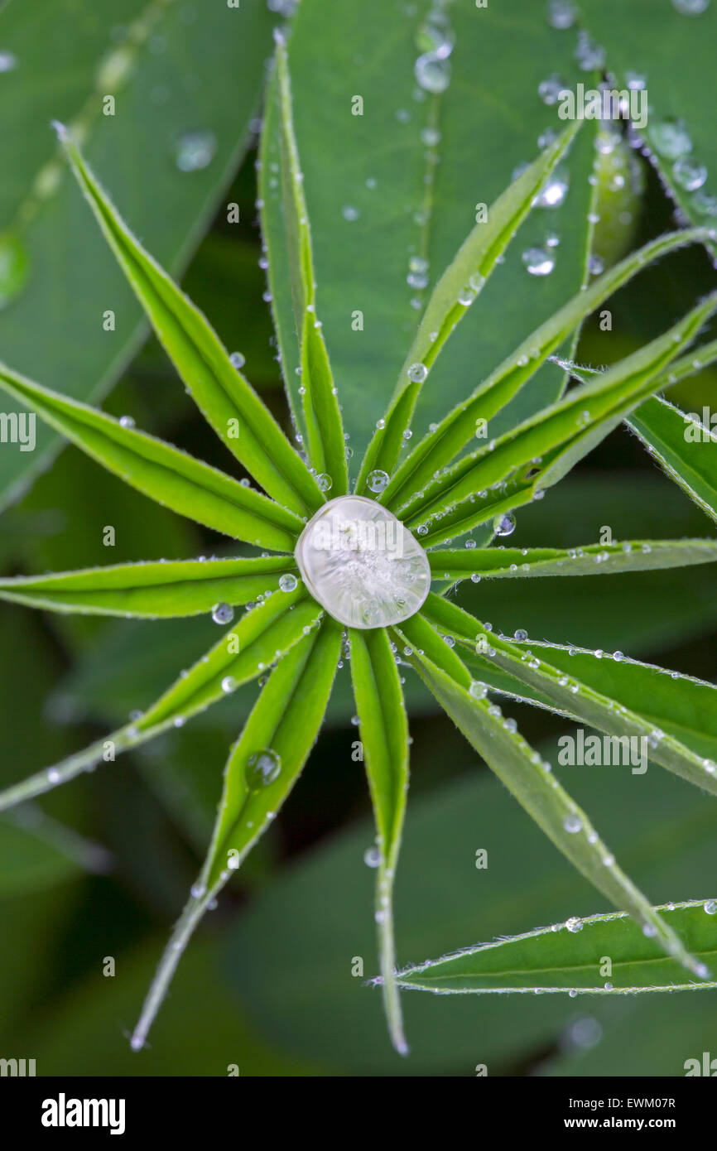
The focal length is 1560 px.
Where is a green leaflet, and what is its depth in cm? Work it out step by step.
Pixel: (304, 306)
Endpoints: (276, 44), (332, 493)
Size in pixels = √((332 - 276)² + (493 - 44)²) = 452 px
Real size ≈ 4.2 cm
Depth = focal length · real size / size in pixels = 1560 · 4.2 / 452 = 14.5 cm
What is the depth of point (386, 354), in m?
0.17
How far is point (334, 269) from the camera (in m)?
0.18
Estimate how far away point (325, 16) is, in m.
0.19
